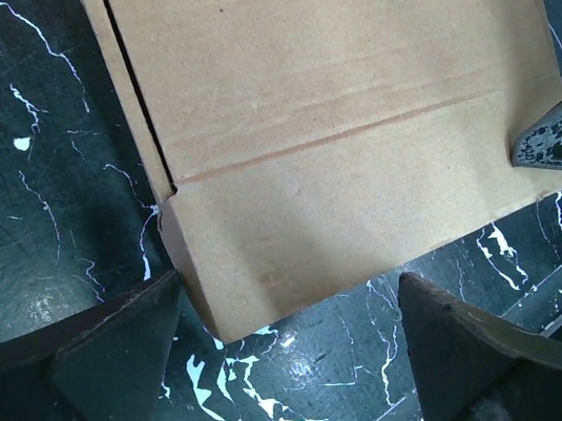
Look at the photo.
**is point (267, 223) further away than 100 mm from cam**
yes

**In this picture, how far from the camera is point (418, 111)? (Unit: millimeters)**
153 mm

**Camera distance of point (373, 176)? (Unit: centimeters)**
14.6 cm

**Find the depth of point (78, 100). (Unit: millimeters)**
172 mm

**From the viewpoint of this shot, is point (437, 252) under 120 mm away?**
no

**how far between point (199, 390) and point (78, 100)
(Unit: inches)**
5.3 in

